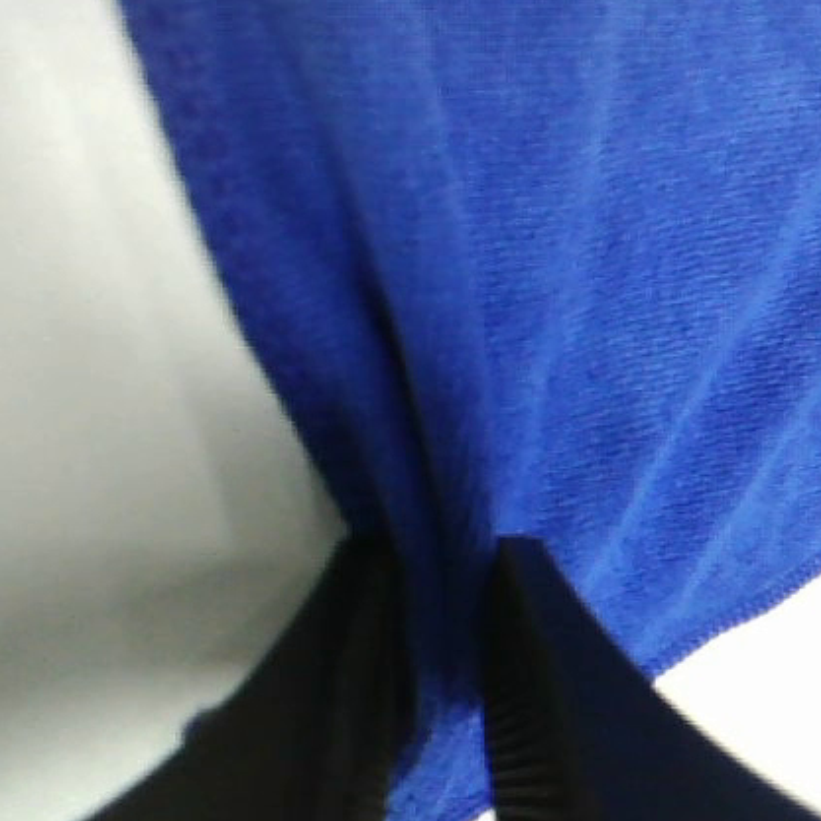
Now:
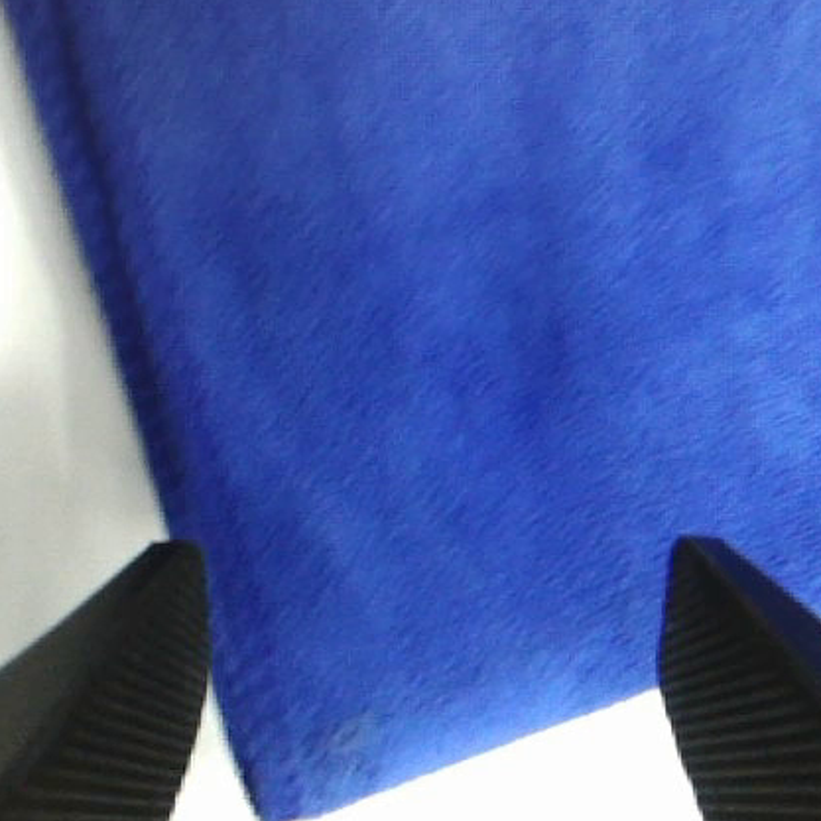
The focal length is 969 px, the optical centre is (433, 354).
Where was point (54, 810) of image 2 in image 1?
on the gripper
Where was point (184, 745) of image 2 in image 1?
on the gripper
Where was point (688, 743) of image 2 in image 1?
on the gripper
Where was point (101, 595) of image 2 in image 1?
on the gripper
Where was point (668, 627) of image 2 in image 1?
on the gripper
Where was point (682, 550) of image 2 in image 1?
on the gripper
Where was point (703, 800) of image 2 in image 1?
on the gripper
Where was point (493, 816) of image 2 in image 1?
out of view
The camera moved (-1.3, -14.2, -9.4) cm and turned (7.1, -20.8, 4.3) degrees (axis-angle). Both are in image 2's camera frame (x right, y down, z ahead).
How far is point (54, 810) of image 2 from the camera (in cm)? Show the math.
In image 1: it moves with the camera, so can't triangulate
Depth ≈ 7.5 cm
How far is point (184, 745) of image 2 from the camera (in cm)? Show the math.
In image 1: it moves with the camera, so can't triangulate
Depth ≈ 11.0 cm
